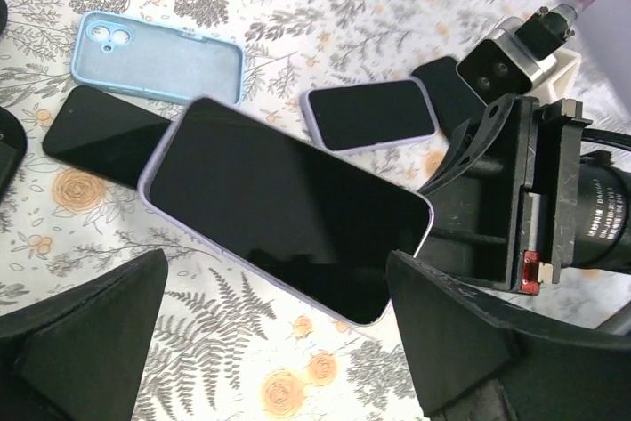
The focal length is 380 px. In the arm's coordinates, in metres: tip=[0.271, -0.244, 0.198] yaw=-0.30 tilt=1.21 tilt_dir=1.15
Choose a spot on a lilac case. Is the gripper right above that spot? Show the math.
Lilac case: pixel (149, 171)
Spot straight below the gripper: (209, 300)
Offset right in the picture ≈ -0.052 m
Offset up in the picture ≈ 0.057 m
Picture right, in the arm's axes = (cos(yaw), sin(yaw)) = (cos(-0.30), sin(-0.30)) = (0.955, -0.296)
Picture up, in the arm's axes = (-sin(yaw), cos(yaw)) = (0.296, 0.955)
Move = offset right × picture right + offset up × picture up = -0.052 × (0.955, -0.296) + 0.057 × (0.296, 0.955) = (-0.033, 0.070) m
Goal = tip + move = (0.271, -0.244) + (-0.033, 0.070) = (0.238, -0.174) m
Length of the move = √((-0.033)² + 0.070²) = 0.077 m
Lined up (within 0.02 m)? 0.077 ≥ 0.02, so no
